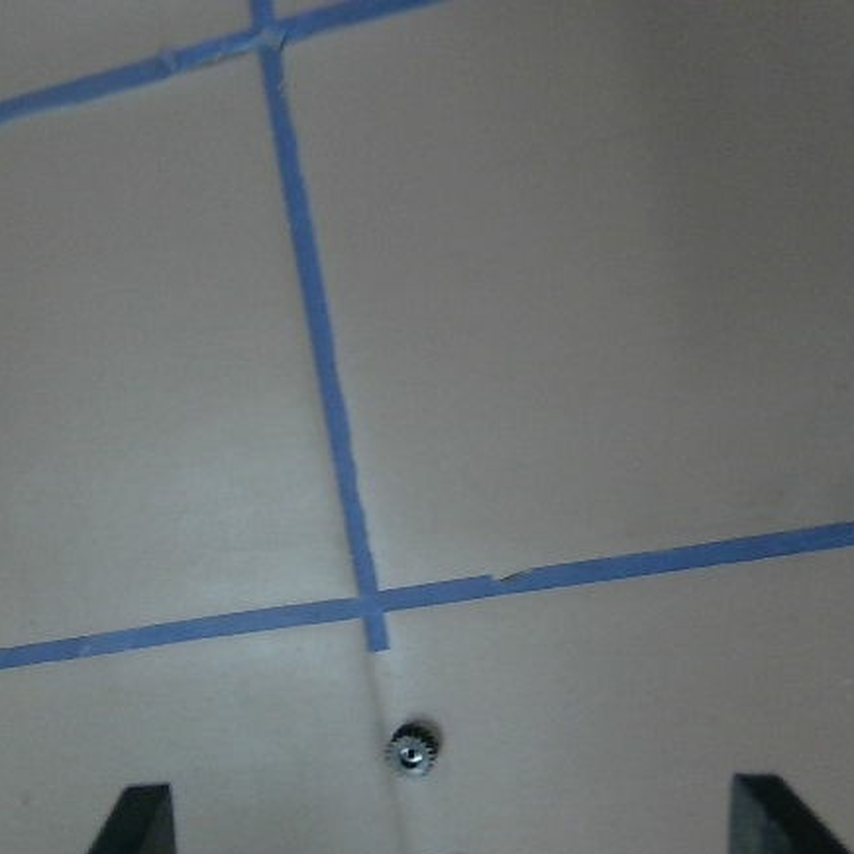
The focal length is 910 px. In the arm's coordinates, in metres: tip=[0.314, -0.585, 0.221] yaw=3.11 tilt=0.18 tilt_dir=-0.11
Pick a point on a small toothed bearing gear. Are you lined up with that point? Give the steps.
Small toothed bearing gear: at (411, 750)
Where the gripper would land: (504, 552)
Gap right in the image ≈ -0.042 m
Gap up in the image ≈ -0.090 m
Image right, in the arm's axes = (cos(yaw), sin(yaw)) = (cos(3.11), sin(3.11)) = (-1.000, 0.032)
Image up, in the arm's axes = (-sin(yaw), cos(yaw)) = (-0.032, -1.000)
Move = gap right · image right + gap up · image up = -0.042 · (-1.000, 0.032) + (-0.090) · (-0.032, -1.000) = (0.045, 0.089) m
New position = tip + move = (0.314, -0.585) + (0.045, 0.089) = (0.359, -0.496) m
Length of the move = √(0.045² + 0.089²) = 0.100 m
Lined up (within 0.02 m)? 0.100 ≥ 0.02, so no
